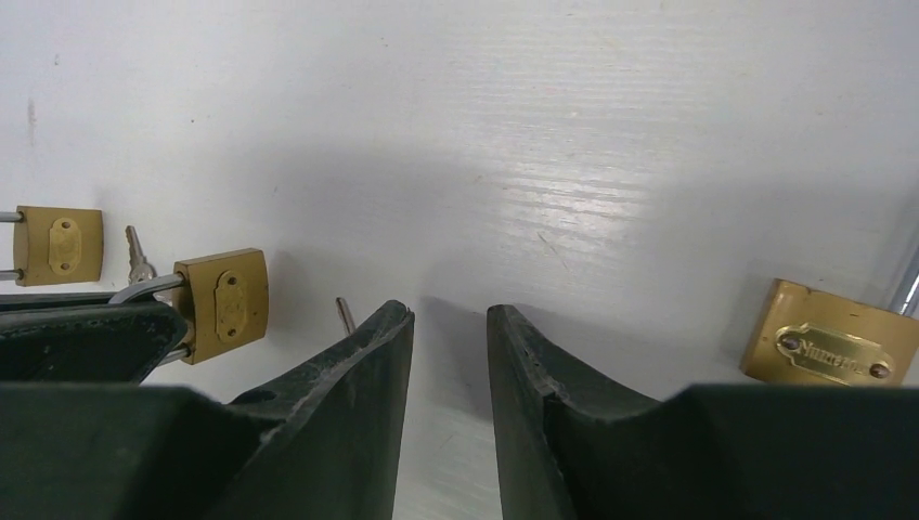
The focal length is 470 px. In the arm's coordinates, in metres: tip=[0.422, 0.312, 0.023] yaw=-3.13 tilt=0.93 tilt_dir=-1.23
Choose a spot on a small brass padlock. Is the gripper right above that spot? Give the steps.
Small brass padlock: pixel (828, 340)
Spot straight below the gripper: (460, 311)
Offset right in the picture ≈ 0.100 m
Offset up in the picture ≈ -0.001 m
Picture right, in the arm's axes = (cos(yaw), sin(yaw)) = (cos(-3.13), sin(-3.13)) = (-1.000, -0.012)
Picture up, in the arm's axes = (-sin(yaw), cos(yaw)) = (0.012, -1.000)
Move = offset right × picture right + offset up × picture up = 0.100 × (-1.000, -0.012) + (-0.001) × (0.012, -1.000) = (-0.100, 0.000) m
Target = tip + move = (0.422, 0.312) + (-0.100, 0.000) = (0.322, 0.312) m
Length of the move = √((-0.100)² + 0.000²) = 0.100 m
Lined up (within 0.02 m)? 0.100 ≥ 0.02, so no
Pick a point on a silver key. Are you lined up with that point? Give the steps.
Silver key: pixel (139, 268)
Spot straight below the gripper: (460, 311)
Offset right in the picture ≈ -0.165 m
Offset up in the picture ≈ 0.012 m
Picture right, in the arm's axes = (cos(yaw), sin(yaw)) = (cos(-3.13), sin(-3.13)) = (-1.000, -0.012)
Picture up, in the arm's axes = (-sin(yaw), cos(yaw)) = (0.012, -1.000)
Move = offset right × picture right + offset up × picture up = -0.165 × (-1.000, -0.012) + 0.012 × (0.012, -1.000) = (0.165, -0.010) m
Target = tip + move = (0.422, 0.312) + (0.165, -0.010) = (0.587, 0.302) m
Length of the move = √(0.165² + (-0.010)²) = 0.165 m
Lined up (within 0.02 m)? 0.165 ≥ 0.02, so no
